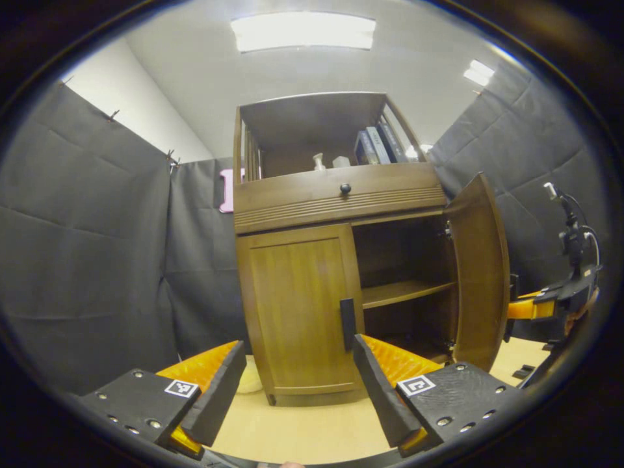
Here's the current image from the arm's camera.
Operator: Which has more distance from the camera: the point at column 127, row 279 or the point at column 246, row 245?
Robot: the point at column 127, row 279
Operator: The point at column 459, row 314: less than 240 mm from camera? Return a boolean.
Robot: false
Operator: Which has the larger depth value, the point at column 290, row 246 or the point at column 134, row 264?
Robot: the point at column 134, row 264
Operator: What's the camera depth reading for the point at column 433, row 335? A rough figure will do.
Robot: 581 mm
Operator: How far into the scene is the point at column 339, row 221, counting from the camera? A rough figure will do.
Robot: 524 mm
